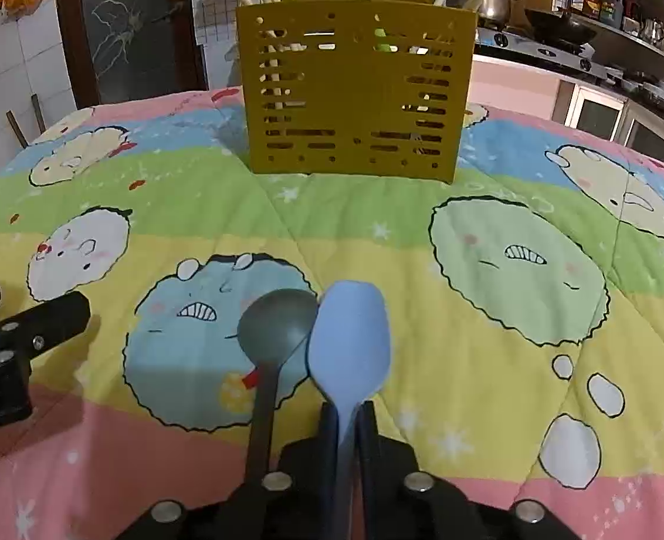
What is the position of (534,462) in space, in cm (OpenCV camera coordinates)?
(7.5, 6.9, 10.4)

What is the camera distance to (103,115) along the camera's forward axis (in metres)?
0.44

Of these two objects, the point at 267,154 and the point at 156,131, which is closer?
the point at 267,154

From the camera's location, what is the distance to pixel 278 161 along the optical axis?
0.851 ft

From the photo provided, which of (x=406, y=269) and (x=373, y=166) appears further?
(x=373, y=166)

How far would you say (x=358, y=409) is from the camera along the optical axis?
119 mm

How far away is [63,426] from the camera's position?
116 mm

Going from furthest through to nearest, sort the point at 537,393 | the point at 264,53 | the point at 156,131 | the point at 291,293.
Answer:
the point at 156,131 > the point at 264,53 > the point at 291,293 > the point at 537,393

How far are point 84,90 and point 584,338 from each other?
1919 mm

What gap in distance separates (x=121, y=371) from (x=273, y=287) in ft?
0.27

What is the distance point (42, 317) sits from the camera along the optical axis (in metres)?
0.10

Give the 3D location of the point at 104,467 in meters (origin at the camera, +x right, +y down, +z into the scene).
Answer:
(-0.090, 0.073, 0.104)

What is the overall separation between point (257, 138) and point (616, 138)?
1.61 m

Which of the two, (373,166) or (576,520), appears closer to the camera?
(576,520)

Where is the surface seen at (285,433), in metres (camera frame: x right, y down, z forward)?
(-0.017, 0.058, 0.119)

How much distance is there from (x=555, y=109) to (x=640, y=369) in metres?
1.41

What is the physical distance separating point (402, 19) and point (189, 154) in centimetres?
20.5

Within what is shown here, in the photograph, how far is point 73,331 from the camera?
12.3 centimetres

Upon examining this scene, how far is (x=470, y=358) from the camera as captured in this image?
0.14m

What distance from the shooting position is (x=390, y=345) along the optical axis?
13.9 cm

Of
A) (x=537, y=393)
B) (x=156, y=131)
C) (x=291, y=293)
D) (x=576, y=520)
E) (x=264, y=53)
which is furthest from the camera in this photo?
(x=156, y=131)

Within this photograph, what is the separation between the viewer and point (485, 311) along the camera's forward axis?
15.8 cm

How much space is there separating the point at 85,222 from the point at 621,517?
1.185 feet
